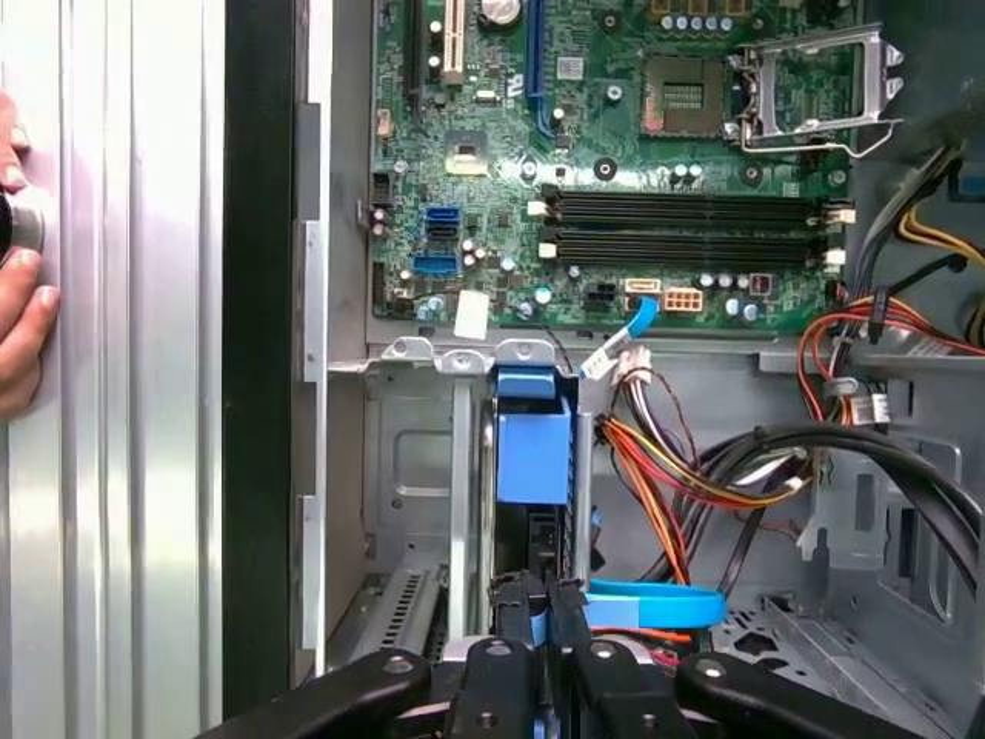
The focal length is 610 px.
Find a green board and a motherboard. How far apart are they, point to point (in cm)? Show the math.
Green board: at (590, 57), depth: about 31.3 cm
Motherboard: at (565, 176), depth: about 31.6 cm
Gap in the image plane: about 6.3 cm
Depth gap = 31.6 - 31.3 = 0.3 cm
Straight-line distance = sqrt(gap in the image plane^2 + depth gap^2) = sqrt(6.3^2 + 0.3^2) = 6.3 cm
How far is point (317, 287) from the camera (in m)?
0.170
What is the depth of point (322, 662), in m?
0.175
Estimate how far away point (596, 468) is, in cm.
33.5
